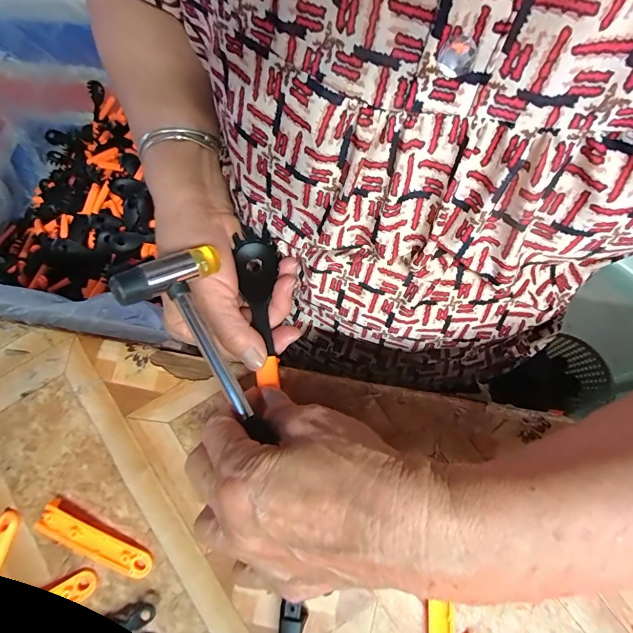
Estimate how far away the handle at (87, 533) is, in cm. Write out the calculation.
Edges: (43, 510), (150, 571)
Physical size ≈ 7.7 cm
Size in pixels = sqrt((150 - 43)^2 + (571 - 510)^2) = 123 px
Focal length ≈ 370 px
Distance = focal length * physical size / size in pixels = 370 * 7.7 / 123 = 23.2 cm
